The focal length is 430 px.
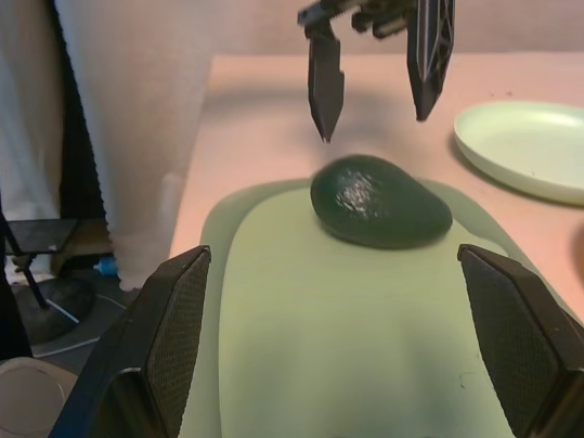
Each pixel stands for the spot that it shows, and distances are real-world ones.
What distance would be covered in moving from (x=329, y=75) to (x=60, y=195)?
973 mm

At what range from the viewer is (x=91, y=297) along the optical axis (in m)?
1.008

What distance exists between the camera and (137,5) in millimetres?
788

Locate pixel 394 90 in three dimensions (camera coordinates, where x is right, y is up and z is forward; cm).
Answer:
(12.9, 16.1, 53.7)

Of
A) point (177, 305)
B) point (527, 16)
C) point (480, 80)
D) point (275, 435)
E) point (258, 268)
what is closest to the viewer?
point (177, 305)

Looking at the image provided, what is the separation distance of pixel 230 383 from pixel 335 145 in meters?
0.266

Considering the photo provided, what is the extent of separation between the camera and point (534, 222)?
30.8 cm

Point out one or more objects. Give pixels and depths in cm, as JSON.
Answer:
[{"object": "avocado", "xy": [378, 201], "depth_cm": 27.1}]

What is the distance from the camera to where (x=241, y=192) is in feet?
1.121

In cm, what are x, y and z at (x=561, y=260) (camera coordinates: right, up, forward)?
(17.7, -2.7, 27.3)

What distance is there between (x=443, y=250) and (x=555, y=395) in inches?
8.21

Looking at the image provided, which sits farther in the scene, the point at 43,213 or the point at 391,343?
the point at 43,213

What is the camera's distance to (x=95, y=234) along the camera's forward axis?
106.3cm

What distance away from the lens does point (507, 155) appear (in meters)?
0.387

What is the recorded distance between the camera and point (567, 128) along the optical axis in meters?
0.428

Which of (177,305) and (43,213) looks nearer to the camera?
(177,305)

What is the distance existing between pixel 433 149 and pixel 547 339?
0.349 meters

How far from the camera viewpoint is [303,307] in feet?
0.795
